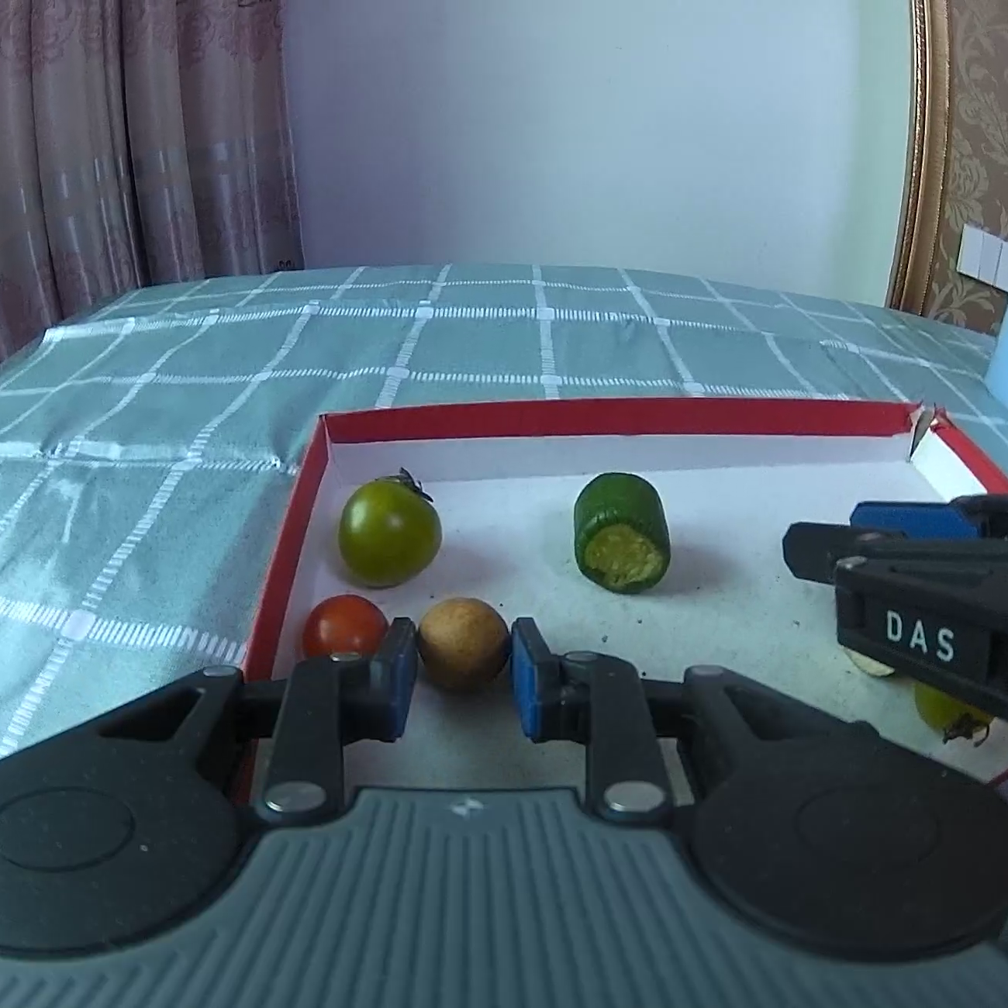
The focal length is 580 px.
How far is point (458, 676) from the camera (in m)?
0.146
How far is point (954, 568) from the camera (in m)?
0.087
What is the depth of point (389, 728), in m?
0.101
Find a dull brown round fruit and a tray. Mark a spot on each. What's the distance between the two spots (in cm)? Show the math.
Dull brown round fruit: pixel (463, 635), depth ≈ 14.5 cm
Tray: pixel (738, 471), depth ≈ 24.9 cm
Offset in the image plane ≈ 13.6 cm
Depth offset = 24.9 - 14.5 = 10.4 cm
Distance = sqrt(offset in the image plane^2 + depth offset^2) = sqrt(13.6^2 + 10.4^2) = 17.1 cm
